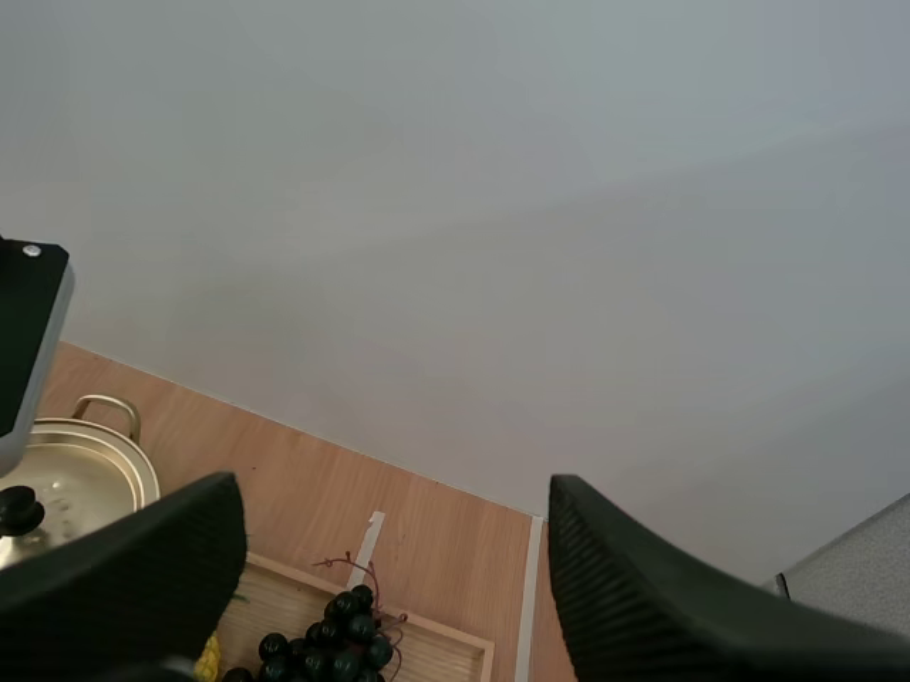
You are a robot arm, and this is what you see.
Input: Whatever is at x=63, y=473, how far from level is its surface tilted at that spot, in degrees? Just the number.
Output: 9
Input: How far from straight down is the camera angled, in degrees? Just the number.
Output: 49
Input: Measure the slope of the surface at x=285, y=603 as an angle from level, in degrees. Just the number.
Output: 1
